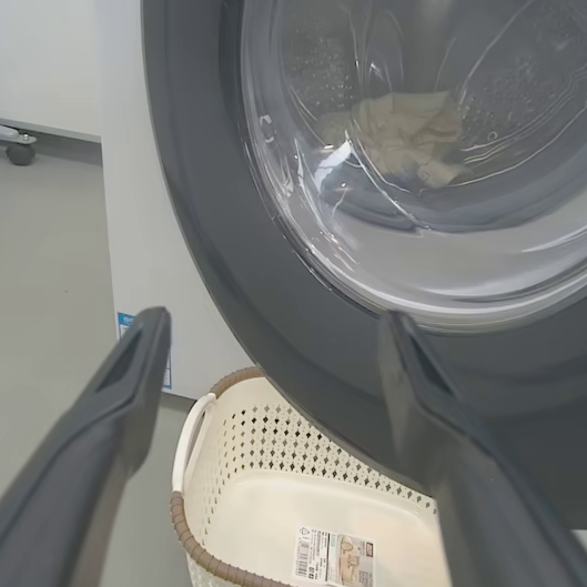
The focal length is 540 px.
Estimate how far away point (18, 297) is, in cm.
86.7
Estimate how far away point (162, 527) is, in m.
0.561
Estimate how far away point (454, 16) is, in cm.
41.5
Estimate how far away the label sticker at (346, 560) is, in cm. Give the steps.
Actual size ≈ 7.9 cm
Opposite edges: (296, 551), (374, 566)
Apparent size = √((374 − 296)² + (566 − 551)²) = 79 px
Distance = focal length × actual size ÷ apparent size = 540 × 7.9 ÷ 79 = 54.0 cm
